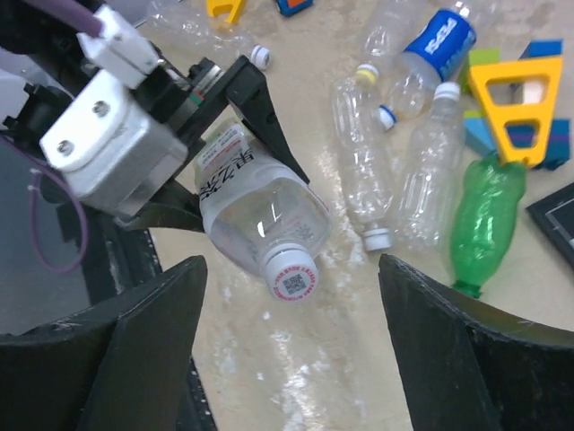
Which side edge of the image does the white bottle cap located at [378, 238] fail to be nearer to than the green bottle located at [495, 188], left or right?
right

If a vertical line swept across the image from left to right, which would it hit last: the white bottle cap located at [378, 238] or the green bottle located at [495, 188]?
the green bottle

